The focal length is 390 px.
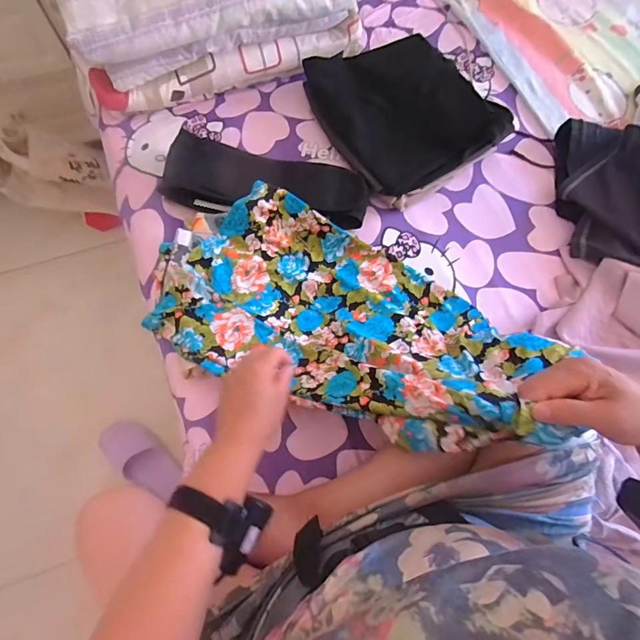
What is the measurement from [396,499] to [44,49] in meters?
1.197

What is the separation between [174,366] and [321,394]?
24.3 cm

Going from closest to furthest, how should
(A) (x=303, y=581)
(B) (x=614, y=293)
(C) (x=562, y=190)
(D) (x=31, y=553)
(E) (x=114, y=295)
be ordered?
(A) (x=303, y=581), (B) (x=614, y=293), (C) (x=562, y=190), (D) (x=31, y=553), (E) (x=114, y=295)

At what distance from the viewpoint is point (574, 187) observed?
0.700m

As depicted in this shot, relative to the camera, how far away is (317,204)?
2.168 ft

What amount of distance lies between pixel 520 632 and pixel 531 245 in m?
0.619

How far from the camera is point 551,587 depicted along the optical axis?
236 millimetres

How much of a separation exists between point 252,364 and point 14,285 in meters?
1.165

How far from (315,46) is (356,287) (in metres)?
0.510

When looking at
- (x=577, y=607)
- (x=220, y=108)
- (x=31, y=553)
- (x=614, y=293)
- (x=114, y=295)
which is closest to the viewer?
(x=577, y=607)

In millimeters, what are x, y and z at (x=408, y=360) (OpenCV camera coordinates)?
(117, 54, 522)

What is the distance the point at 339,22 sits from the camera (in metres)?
0.788

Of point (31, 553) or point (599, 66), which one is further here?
point (31, 553)

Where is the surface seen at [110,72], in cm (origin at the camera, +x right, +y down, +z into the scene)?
(-36.4, -43.0, 68.3)

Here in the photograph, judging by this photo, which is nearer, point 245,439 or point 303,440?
point 245,439

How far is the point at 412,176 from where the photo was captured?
69.2cm

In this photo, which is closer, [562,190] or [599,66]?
[562,190]

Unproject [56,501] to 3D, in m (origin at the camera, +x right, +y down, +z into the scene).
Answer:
(-0.747, 0.517, 1.114)

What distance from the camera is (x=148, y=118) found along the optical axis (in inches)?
30.87

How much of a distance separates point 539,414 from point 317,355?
0.312 m

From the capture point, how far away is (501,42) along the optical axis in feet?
2.831

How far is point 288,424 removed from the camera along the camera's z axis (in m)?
0.578

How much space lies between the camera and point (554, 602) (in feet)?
0.741
